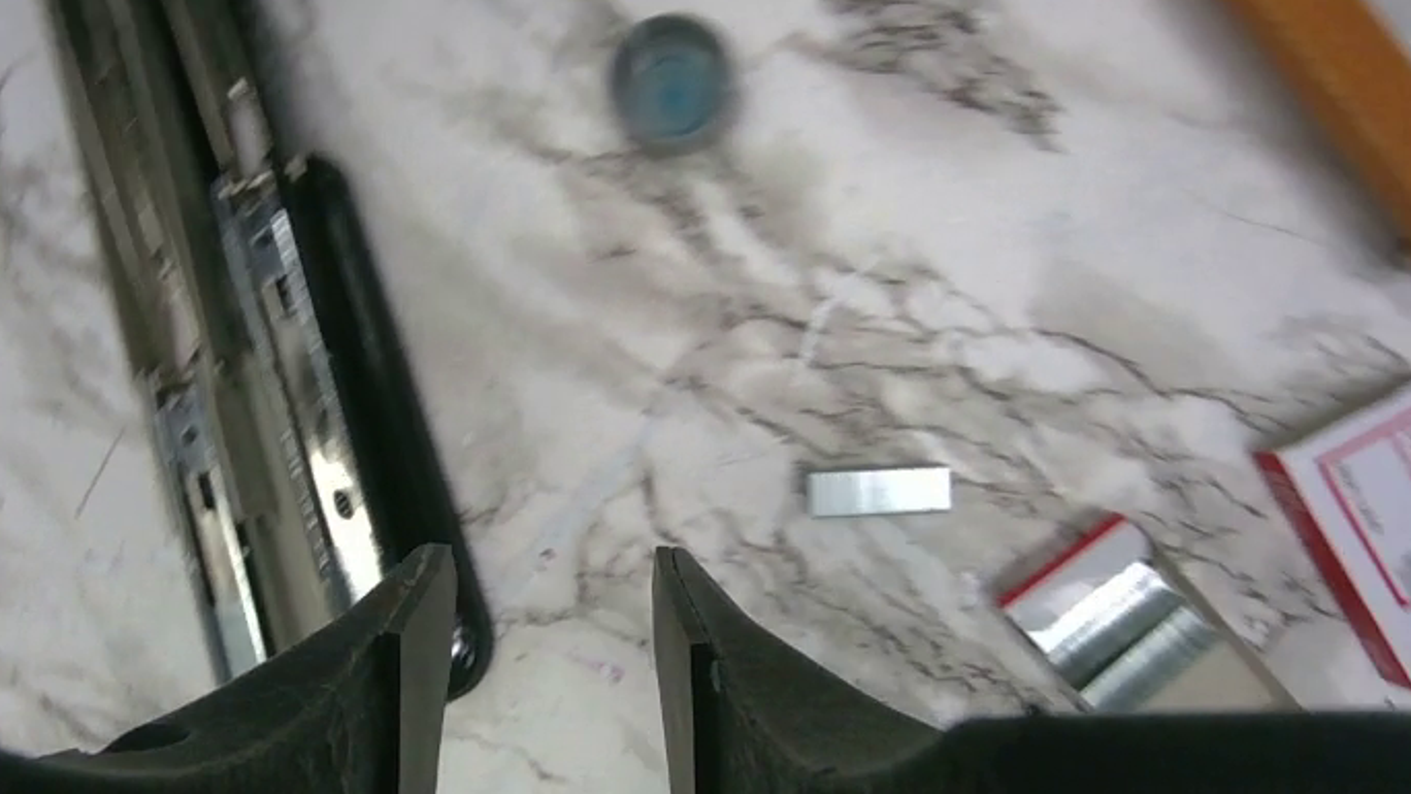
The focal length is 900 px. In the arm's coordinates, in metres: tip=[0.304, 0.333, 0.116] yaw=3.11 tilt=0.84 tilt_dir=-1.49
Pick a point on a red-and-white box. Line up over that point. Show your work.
Red-and-white box: at (1364, 479)
Where the gripper would land: (621, 503)
Gap right in the picture ≈ 0.182 m
Gap up in the picture ≈ 0.007 m
Picture right, in the arm's axes = (cos(yaw), sin(yaw)) = (cos(3.11), sin(3.11)) = (-1.000, 0.032)
Picture up, in the arm's axes = (-sin(yaw), cos(yaw)) = (-0.032, -1.000)
Move = gap right × picture right + gap up × picture up = 0.182 × (-1.000, 0.032) + 0.007 × (-0.032, -1.000) = (-0.182, -0.001) m
New position = tip + move = (0.304, 0.333) + (-0.182, -0.001) = (0.122, 0.332) m
Distance to move = √((-0.182)² + (-0.001)²) = 0.182 m
Already lined up (within 0.02 m)? 0.182 ≥ 0.02, so no
